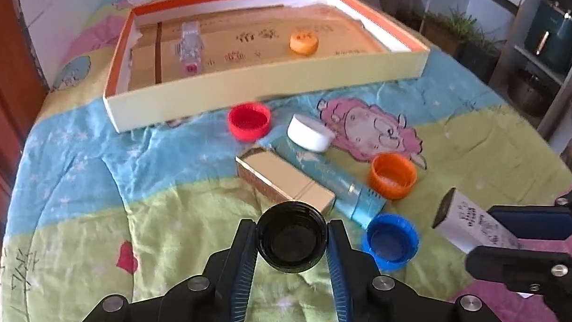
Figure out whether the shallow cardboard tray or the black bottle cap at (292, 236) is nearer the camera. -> the black bottle cap
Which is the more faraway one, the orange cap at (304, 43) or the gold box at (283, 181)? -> the orange cap
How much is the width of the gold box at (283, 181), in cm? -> about 2.4 centimeters
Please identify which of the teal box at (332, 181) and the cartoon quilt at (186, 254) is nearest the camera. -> the cartoon quilt
